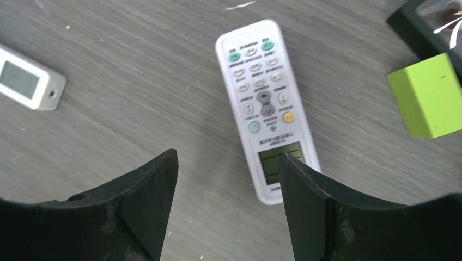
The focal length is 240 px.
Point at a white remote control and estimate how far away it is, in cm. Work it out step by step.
Position in the image: (260, 82)
Edges: (236, 121), (301, 103)
Size in pixels = sqrt((301 - 236)^2 + (121 - 103)^2) = 67 px
True size: about 4.8 cm
Depth = focal length * true size / size in pixels = 240 * 4.8 / 67 = 17.2 cm
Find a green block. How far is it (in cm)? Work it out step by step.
Position in the image: (424, 84)
Edges: (416, 63), (444, 134)
Size in pixels = sqrt((444 - 416)^2 + (134 - 63)^2) = 76 px
True size: about 4.9 cm
Depth = focal length * true size / size in pixels = 240 * 4.9 / 76 = 15.5 cm
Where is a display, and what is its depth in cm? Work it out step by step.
Position in the image: (18, 79)
Edges: (13, 89), (24, 69)
Size in pixels = sqrt((24 - 13)^2 + (89 - 69)^2) = 23 px
True size: about 2.0 cm
Depth = focal length * true size / size in pixels = 240 * 2.0 / 23 = 20.9 cm
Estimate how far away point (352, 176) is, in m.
0.18
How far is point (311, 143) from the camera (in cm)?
16.5
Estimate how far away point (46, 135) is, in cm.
22.2
